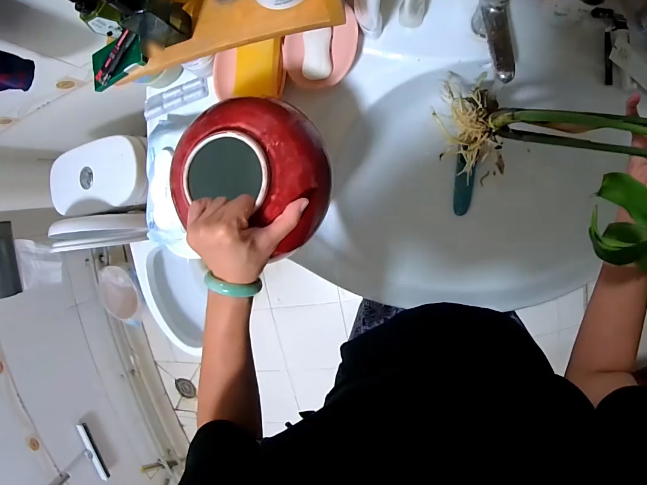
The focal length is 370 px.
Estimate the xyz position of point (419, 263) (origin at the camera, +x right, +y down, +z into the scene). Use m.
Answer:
(0.152, 0.035, 0.575)

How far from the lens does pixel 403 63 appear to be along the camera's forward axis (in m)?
0.503

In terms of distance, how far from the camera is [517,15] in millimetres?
453

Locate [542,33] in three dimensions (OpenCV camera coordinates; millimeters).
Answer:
(347, -338, 453)

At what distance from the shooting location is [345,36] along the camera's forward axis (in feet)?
1.583

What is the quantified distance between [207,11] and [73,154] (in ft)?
2.251

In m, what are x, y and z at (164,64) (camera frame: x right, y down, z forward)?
(-0.208, -0.208, 0.391)

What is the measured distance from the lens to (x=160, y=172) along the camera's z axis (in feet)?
1.809

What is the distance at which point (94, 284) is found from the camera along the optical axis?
1389 mm

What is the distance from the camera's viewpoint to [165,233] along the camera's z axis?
56.6 cm

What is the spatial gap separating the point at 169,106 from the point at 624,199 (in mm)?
674

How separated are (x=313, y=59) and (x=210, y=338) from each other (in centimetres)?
40.1

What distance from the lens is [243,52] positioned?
50.2 centimetres

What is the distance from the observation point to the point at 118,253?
171.0 centimetres

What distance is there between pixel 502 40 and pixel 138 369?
1867mm

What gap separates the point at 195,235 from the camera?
372 millimetres
